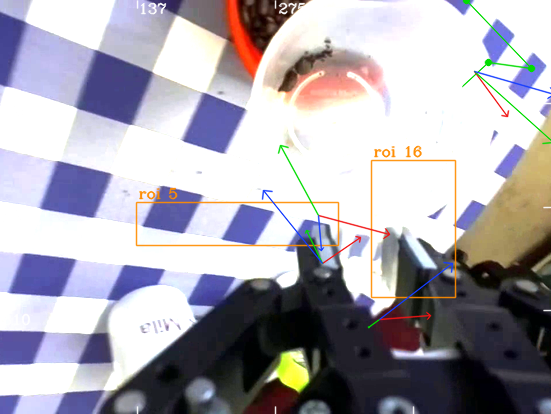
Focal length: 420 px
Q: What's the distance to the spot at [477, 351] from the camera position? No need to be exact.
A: 3 inches
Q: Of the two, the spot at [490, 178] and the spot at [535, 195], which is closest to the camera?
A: the spot at [490, 178]
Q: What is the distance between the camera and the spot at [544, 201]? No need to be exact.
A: 78 inches
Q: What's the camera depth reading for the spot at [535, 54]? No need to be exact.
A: 17 inches
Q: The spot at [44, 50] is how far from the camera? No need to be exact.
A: 10 inches
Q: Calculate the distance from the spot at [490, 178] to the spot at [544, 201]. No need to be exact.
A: 69 inches
